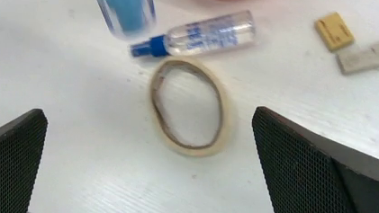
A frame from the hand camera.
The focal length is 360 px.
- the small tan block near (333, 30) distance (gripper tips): 251 millimetres
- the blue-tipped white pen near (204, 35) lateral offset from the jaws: 53 millimetres right
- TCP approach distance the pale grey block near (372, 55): 126 millimetres
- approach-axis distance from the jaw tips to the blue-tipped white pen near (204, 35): 171 millimetres
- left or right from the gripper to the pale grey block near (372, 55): right
